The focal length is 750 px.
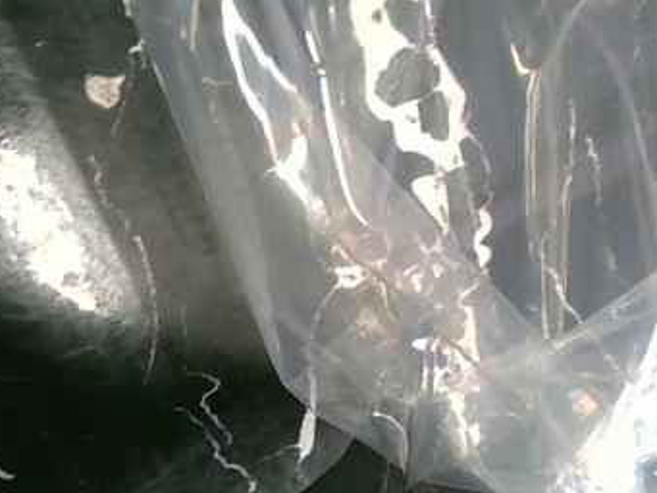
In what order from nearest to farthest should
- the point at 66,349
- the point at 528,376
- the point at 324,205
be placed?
the point at 66,349 < the point at 324,205 < the point at 528,376

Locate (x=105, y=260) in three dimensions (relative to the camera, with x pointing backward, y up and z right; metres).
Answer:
(-0.132, -0.003, -0.037)

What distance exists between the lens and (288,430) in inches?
5.99

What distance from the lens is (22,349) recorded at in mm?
126

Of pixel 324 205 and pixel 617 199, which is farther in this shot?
pixel 617 199

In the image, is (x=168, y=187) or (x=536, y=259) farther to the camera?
(x=536, y=259)

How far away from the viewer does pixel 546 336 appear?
0.183 meters

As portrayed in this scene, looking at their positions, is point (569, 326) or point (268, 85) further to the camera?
point (569, 326)

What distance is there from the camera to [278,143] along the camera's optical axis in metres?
0.147

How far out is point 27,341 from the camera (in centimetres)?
12.6

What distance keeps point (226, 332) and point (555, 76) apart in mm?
103

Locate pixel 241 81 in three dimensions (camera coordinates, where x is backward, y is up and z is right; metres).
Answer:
(-0.143, 0.029, -0.015)

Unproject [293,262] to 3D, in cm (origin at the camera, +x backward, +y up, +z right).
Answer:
(-15.0, -0.3, -0.6)

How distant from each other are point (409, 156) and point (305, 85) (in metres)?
0.028

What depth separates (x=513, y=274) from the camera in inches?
7.05

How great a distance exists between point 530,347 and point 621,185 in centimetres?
5.3

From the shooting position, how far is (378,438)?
123mm

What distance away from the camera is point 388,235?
16.0 centimetres

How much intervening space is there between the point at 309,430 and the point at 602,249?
0.094 m

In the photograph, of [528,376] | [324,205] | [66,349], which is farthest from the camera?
[528,376]

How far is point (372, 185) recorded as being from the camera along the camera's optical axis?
158mm

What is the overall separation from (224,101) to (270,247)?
2.8 centimetres

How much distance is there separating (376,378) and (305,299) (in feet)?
0.078
